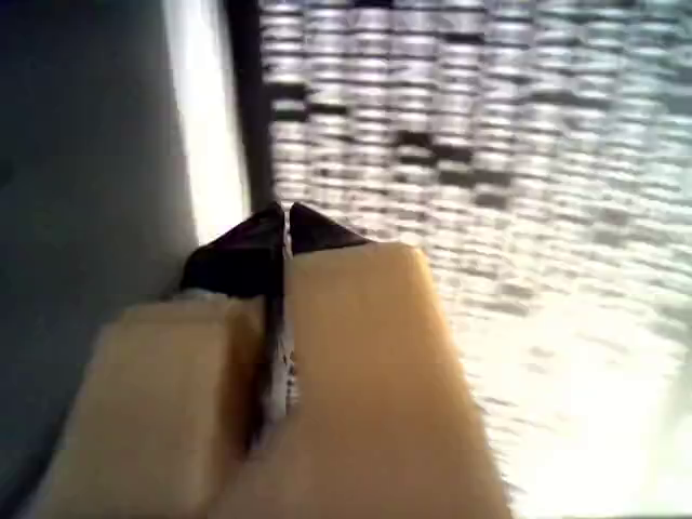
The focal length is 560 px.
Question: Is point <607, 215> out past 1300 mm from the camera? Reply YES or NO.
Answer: NO

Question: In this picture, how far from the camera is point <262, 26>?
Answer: approx. 559 mm

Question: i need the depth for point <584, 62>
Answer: approx. 511 mm

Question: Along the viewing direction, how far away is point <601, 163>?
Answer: approx. 552 mm

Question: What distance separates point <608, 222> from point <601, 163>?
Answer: approx. 64 mm

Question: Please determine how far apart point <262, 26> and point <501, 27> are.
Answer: approx. 236 mm

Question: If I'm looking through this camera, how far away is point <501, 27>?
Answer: approx. 512 mm

